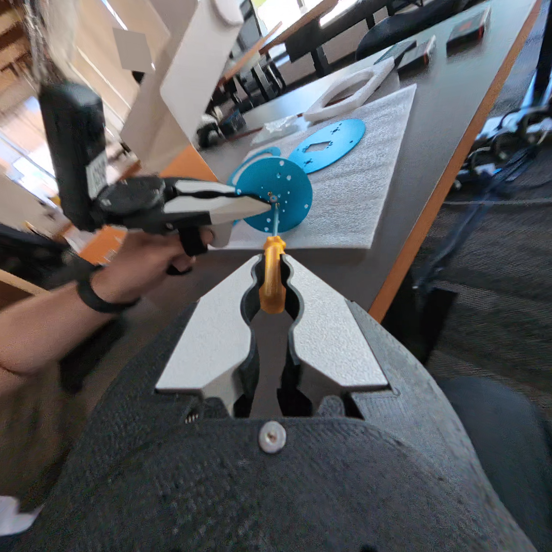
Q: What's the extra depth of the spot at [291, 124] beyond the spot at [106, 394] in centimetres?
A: 40.5
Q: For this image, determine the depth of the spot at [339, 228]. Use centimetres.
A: 22.3
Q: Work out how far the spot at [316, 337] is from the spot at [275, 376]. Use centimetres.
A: 10.8
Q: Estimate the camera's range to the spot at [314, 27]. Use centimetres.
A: 110.8
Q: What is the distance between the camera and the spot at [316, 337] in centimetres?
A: 7.9
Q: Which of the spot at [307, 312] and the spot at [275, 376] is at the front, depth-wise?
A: spot at [307, 312]
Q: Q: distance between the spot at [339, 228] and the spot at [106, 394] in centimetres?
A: 20.8
